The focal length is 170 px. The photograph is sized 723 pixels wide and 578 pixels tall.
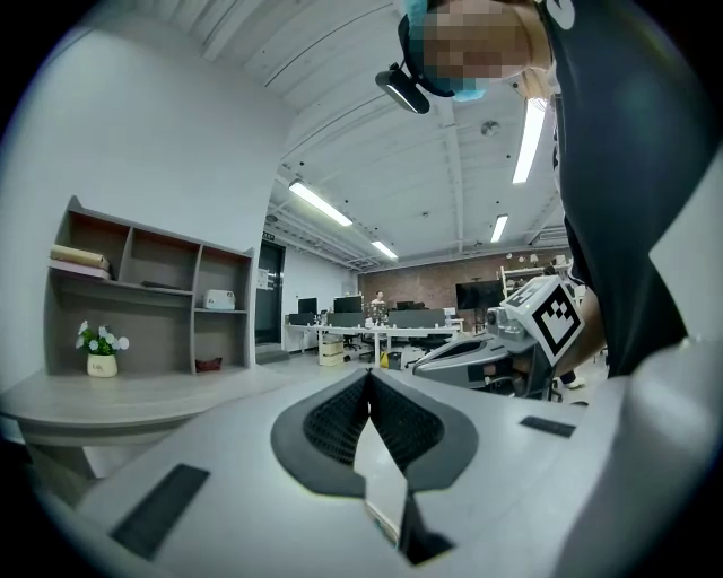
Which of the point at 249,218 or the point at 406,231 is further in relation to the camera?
the point at 406,231

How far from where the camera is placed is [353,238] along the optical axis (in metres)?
4.306

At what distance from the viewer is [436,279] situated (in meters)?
5.093

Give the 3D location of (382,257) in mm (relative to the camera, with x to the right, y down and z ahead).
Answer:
(482, -937, 5473)

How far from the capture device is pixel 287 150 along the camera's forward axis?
5.687 feet

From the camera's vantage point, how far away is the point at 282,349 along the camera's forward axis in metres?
3.926

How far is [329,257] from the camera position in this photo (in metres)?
5.016

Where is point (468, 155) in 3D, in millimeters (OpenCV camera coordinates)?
(1404, -1841, 1833)

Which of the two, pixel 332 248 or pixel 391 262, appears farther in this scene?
pixel 391 262

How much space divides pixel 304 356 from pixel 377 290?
10.232ft

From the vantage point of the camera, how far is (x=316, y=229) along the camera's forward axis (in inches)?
140.82

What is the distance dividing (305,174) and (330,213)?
0.708 m

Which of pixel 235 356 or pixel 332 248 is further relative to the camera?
pixel 332 248

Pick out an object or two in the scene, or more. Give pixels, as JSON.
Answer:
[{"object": "shelf", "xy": [158, 290]}]

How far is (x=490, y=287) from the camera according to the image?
13.712ft

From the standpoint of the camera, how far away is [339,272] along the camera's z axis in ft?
19.103

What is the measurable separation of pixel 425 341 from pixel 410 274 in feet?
9.758

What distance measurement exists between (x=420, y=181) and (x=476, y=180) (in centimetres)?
95.9
